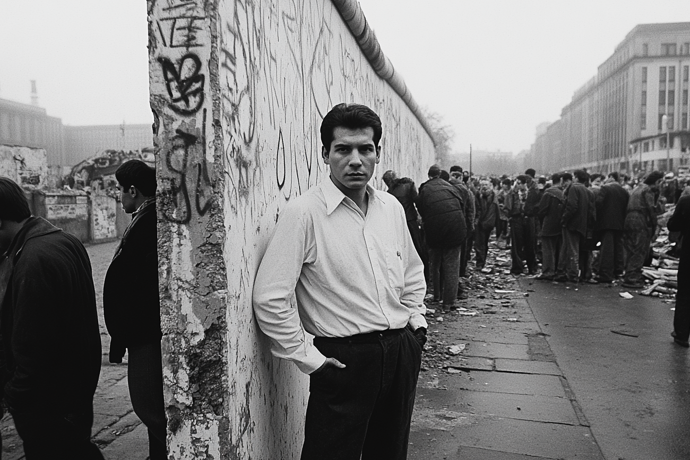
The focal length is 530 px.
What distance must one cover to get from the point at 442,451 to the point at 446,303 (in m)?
4.50

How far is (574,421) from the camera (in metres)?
4.11

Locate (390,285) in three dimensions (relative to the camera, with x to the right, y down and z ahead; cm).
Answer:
(20, 24, 225)

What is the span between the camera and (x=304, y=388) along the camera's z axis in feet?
10.2

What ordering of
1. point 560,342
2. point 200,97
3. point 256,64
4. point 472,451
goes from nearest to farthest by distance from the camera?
point 200,97, point 256,64, point 472,451, point 560,342

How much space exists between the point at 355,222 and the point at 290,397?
1.09 m

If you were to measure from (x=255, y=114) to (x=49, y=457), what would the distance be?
1.78 meters

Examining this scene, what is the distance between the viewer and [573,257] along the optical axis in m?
9.99

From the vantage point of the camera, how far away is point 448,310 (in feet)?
25.9

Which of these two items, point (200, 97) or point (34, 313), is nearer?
point (200, 97)

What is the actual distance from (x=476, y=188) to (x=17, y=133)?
2351 inches

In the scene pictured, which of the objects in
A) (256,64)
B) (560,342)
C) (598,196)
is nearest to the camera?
(256,64)

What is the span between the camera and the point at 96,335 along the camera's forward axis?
8.64 feet

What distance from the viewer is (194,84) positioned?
1.75m

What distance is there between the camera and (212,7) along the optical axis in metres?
1.73

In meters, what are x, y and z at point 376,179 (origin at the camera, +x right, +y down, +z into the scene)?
(0.40, -0.64, 6.72)

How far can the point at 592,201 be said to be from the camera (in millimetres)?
9693

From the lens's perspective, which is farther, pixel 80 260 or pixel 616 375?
pixel 616 375

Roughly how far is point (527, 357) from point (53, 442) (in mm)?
4719

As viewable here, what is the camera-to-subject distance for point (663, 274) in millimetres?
10122

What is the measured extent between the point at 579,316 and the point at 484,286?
8.24 feet

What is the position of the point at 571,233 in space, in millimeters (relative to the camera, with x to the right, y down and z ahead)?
(4213, 60, 9809)

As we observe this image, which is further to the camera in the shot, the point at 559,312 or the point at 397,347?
the point at 559,312
